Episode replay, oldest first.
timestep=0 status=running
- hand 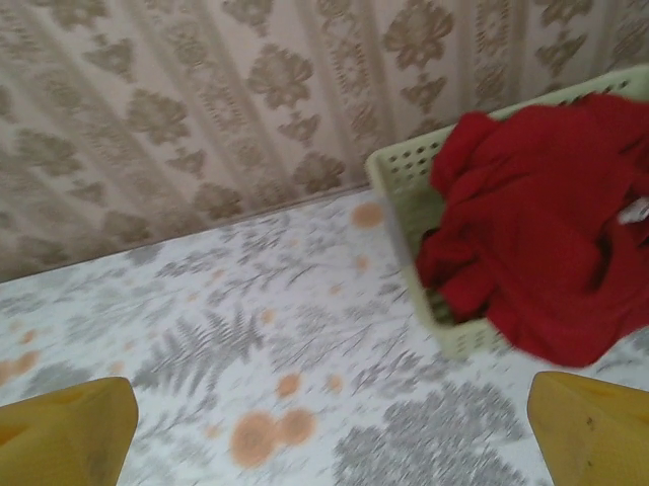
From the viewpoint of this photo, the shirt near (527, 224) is 25 cm away.
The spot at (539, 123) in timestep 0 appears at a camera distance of 32 cm.
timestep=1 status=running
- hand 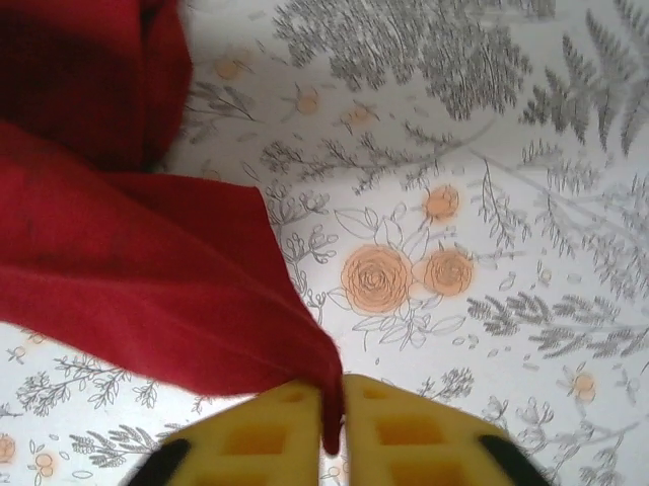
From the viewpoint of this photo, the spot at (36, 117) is 21 cm away.
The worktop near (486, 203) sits 22 cm from the camera.
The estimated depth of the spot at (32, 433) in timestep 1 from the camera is 22 cm.
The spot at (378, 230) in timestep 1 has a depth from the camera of 22 cm.
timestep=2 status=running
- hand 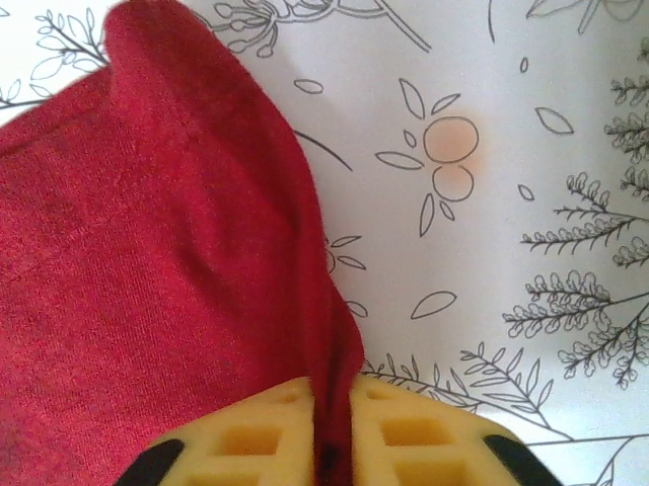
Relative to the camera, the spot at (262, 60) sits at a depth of 9 cm.
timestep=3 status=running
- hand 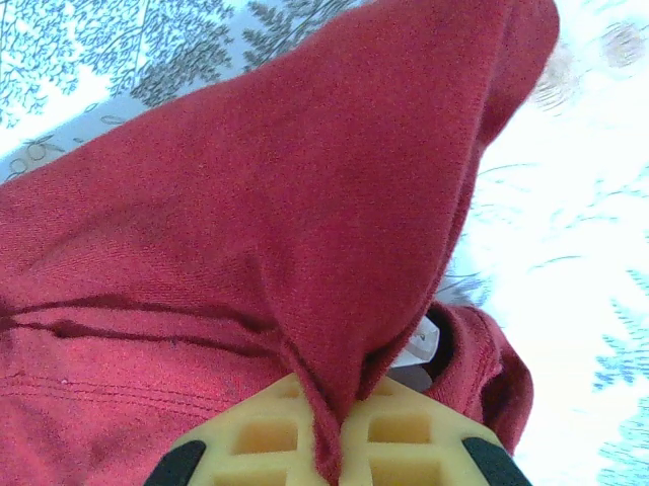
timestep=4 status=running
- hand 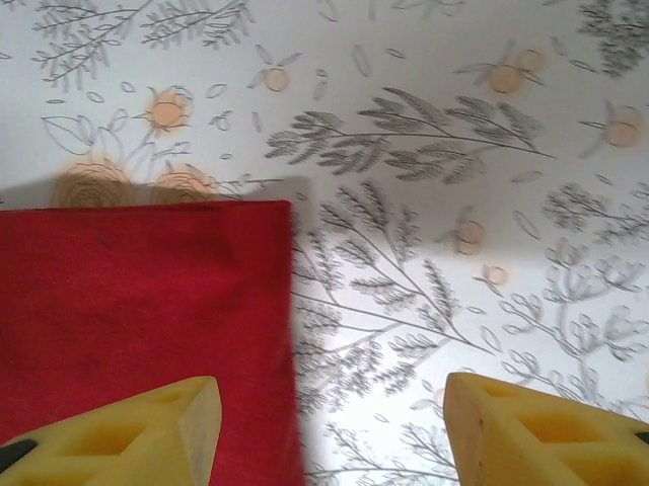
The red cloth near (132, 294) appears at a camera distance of 16 cm.
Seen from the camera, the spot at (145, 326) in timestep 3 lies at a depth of 15 cm.
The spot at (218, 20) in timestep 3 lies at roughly 16 cm from the camera.
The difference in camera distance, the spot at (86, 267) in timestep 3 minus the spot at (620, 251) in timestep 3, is -6 cm.
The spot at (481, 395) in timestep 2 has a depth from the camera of 10 cm.
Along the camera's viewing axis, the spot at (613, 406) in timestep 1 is 23 cm out.
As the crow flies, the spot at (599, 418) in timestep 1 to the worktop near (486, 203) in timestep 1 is 14 cm.
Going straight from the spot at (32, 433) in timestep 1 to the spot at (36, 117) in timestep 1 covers 18 cm.
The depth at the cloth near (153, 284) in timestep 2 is 9 cm.
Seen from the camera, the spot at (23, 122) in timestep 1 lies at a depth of 21 cm.
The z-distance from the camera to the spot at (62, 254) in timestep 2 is 9 cm.
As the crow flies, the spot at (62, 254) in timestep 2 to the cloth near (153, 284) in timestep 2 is 2 cm.
